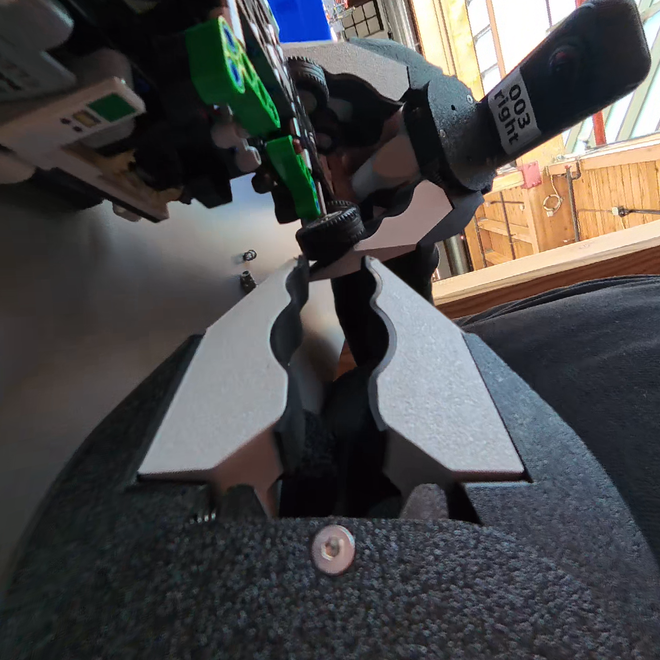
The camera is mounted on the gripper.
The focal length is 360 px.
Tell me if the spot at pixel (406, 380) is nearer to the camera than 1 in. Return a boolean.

false

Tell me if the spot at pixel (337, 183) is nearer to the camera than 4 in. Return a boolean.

false

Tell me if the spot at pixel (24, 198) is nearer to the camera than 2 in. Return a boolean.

false

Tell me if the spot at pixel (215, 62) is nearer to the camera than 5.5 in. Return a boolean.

true

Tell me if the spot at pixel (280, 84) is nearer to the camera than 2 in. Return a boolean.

false

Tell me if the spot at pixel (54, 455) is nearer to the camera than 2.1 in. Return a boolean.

false

